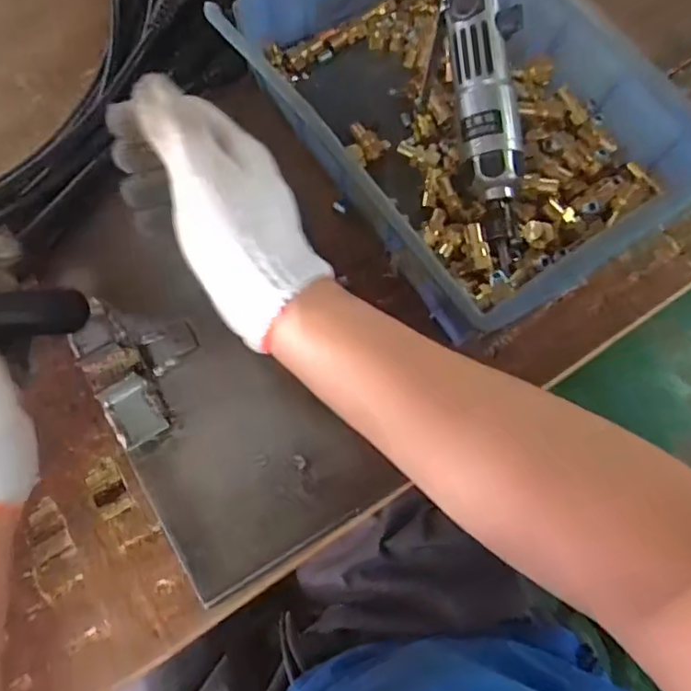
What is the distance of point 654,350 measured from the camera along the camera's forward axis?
127.9 cm

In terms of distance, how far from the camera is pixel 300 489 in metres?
0.367

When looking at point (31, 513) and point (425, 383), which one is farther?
point (31, 513)

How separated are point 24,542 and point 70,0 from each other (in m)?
0.427

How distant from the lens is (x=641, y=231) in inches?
13.21

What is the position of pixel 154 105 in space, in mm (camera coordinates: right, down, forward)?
(-94, -118, 273)

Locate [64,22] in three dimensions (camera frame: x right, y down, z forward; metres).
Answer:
(-0.236, -0.272, 0.460)

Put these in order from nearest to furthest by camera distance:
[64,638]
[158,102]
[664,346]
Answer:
[158,102] < [64,638] < [664,346]

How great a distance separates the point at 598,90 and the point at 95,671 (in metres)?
0.500

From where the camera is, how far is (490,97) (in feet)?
1.218

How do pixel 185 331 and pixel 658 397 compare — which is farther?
pixel 658 397

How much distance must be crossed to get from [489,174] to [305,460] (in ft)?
0.718

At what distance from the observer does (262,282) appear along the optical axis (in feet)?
0.916

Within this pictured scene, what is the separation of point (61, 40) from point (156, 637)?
1.504 ft

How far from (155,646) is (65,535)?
0.088 metres

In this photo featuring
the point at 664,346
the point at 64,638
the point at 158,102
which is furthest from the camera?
the point at 664,346

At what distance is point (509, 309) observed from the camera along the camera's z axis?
320mm

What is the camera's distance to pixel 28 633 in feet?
1.173

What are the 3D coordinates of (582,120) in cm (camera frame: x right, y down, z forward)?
(16.9, -16.0, 40.9)

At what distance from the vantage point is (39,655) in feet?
1.168

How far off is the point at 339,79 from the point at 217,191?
237 mm

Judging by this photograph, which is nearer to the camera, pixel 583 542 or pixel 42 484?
pixel 583 542

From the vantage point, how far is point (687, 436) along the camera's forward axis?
1.280 m
